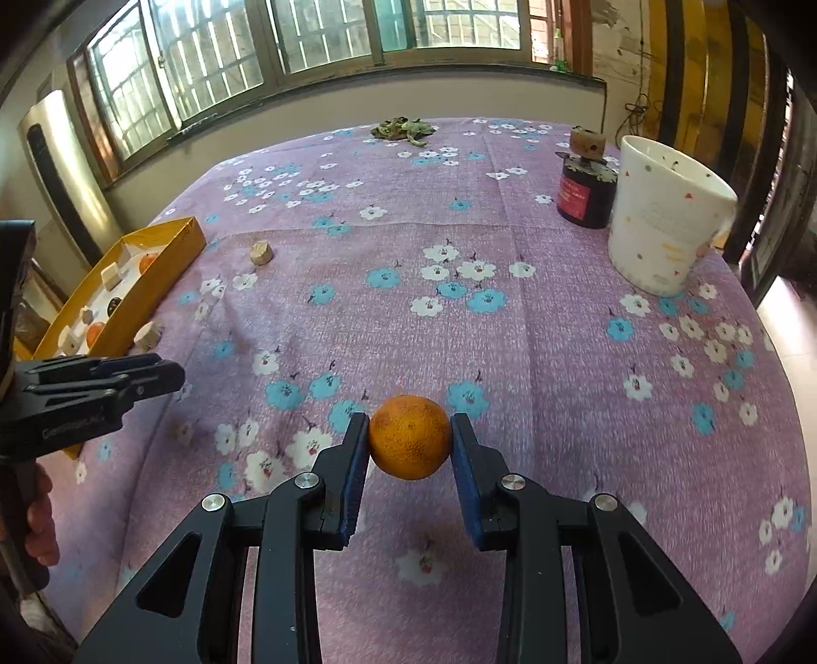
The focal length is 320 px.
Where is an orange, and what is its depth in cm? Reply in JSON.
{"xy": [409, 432], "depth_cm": 10.4}
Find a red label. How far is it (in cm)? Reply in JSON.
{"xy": [574, 194], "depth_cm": 23.3}
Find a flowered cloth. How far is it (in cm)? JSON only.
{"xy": [432, 270], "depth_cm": 23.0}
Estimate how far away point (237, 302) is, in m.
0.24
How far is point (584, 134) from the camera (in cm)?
19.1
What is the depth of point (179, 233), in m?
0.28
